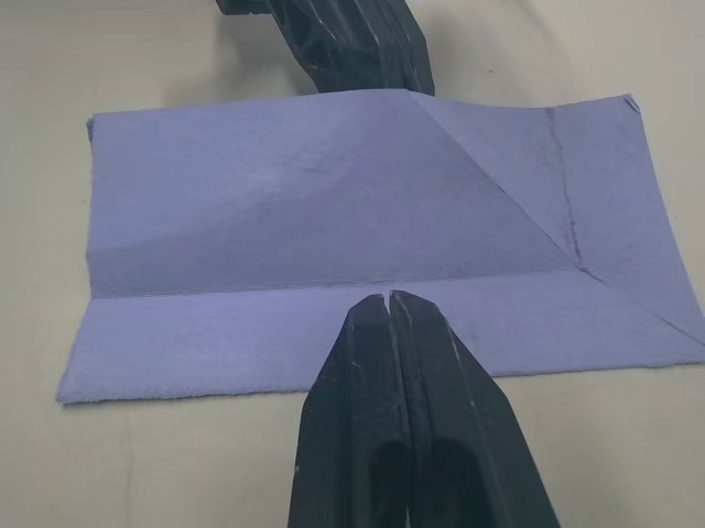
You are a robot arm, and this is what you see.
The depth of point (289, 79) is 14.3 centimeters.
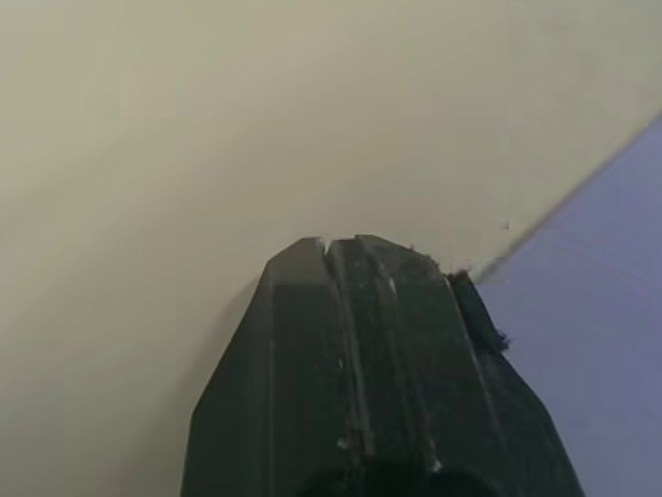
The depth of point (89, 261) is 9.8 centimeters.
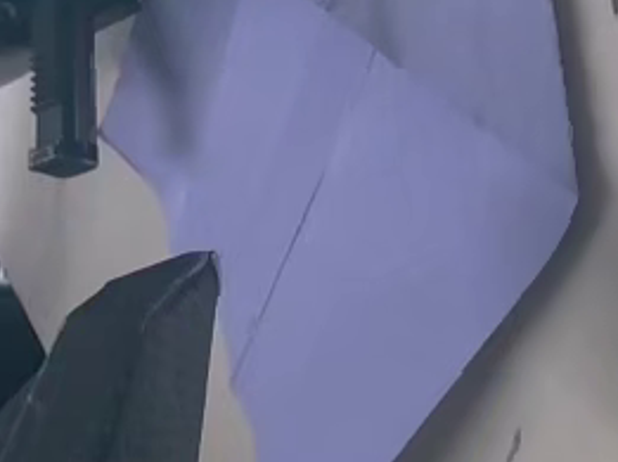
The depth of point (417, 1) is 13.6 centimeters.
